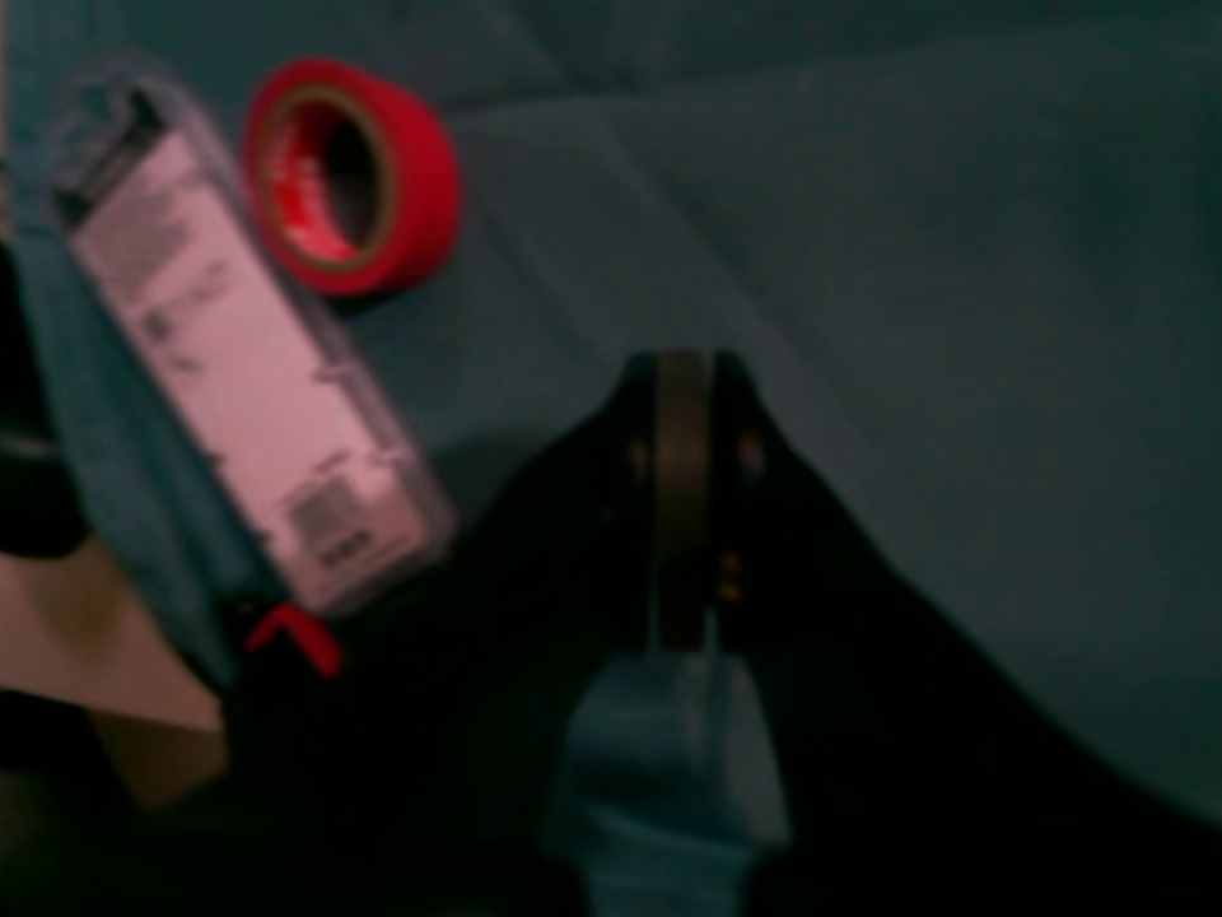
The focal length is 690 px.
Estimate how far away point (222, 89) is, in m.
0.171
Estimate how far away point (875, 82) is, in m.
0.120
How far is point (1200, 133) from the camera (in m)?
0.105
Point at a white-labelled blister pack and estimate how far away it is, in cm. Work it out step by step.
Location: (255, 367)
Edges: (102, 130), (394, 583)
Span in pixels = √((394 - 102)² + (583 - 130)²) = 539 px
True span ≈ 13.1 cm
Depth = focal length × true span / span in pixels = 690 × 13.1 / 539 = 16.8 cm
